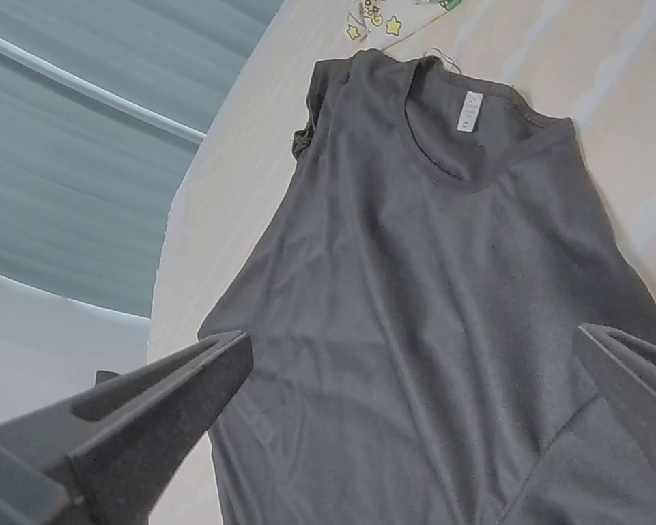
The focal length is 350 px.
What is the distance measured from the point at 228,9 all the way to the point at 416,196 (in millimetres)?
1556

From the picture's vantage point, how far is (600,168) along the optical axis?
152 millimetres

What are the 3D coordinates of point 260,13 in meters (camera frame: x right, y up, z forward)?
(-0.356, 1.084, 1.346)

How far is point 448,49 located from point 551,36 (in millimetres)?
110

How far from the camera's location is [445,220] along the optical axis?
0.243 m

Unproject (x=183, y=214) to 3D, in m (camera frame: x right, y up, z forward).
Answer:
(-0.519, 0.149, 1.252)

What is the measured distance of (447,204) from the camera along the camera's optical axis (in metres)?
0.244

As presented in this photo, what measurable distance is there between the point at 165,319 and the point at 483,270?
1.021 meters

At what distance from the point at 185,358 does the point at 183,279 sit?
92.9cm

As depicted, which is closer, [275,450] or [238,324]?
[275,450]

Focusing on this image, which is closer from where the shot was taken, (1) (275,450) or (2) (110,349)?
(1) (275,450)

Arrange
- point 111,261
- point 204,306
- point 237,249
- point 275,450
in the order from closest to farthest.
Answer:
point 275,450, point 237,249, point 204,306, point 111,261

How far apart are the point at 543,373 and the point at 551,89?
0.577ft

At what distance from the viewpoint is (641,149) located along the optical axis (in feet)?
0.432

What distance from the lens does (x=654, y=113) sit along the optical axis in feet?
0.407

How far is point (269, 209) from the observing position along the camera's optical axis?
54.3 cm

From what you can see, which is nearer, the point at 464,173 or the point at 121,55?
the point at 464,173

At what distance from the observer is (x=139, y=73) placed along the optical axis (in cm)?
142.3

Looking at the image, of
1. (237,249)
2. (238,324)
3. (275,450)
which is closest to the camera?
(275,450)

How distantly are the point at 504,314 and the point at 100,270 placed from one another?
257.6 cm

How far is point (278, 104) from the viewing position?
2.173 ft

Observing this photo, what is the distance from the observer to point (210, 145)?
119.4cm

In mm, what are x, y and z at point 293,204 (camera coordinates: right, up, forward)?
(-44, 71, 445)
